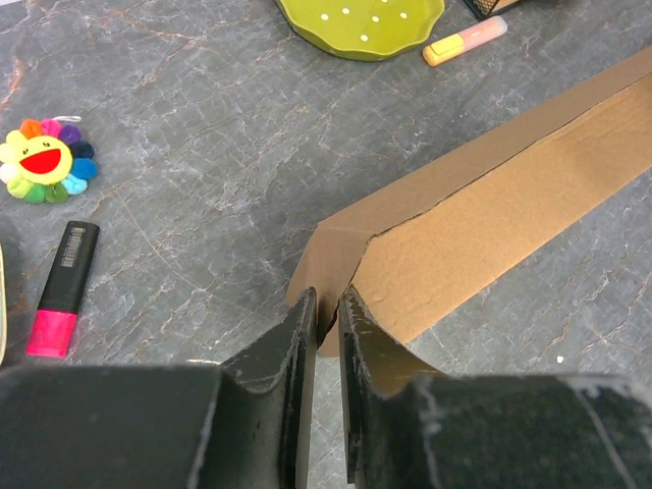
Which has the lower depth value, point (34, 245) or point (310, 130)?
point (34, 245)
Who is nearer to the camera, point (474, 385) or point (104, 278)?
point (474, 385)
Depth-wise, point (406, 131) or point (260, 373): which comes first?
point (260, 373)
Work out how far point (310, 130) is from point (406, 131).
10.2 cm
